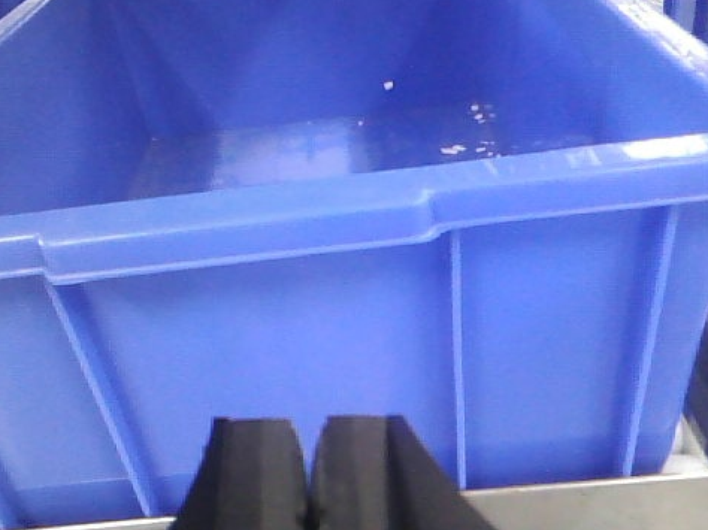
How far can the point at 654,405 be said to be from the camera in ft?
0.99

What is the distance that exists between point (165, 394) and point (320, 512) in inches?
7.91

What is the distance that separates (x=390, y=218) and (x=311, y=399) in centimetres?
9.1

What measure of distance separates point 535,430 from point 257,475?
230mm

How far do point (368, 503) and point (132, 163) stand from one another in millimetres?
592

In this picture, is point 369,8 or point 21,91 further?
point 369,8

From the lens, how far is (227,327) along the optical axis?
10.28 inches

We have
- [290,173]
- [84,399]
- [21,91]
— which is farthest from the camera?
[290,173]

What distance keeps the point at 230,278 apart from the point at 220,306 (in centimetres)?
1.3

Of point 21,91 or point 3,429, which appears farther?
point 21,91

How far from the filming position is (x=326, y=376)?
27.7cm

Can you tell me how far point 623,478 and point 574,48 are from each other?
8.89 inches

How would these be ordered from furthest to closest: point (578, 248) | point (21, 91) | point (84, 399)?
point (21, 91) > point (84, 399) > point (578, 248)

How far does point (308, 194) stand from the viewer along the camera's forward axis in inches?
9.18

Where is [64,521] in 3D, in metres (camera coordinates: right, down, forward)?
(-0.127, 0.113, 0.320)

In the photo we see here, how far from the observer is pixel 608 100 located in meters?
0.36

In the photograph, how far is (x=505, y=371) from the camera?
0.28m

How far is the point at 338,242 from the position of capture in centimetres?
23.2

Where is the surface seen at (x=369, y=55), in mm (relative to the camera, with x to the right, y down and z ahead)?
(14, -190, 675)

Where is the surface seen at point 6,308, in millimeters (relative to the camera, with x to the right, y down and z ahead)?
(-121, 15, 252)

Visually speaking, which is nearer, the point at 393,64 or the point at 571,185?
the point at 571,185

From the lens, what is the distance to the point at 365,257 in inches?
9.72

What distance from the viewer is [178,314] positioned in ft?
0.84
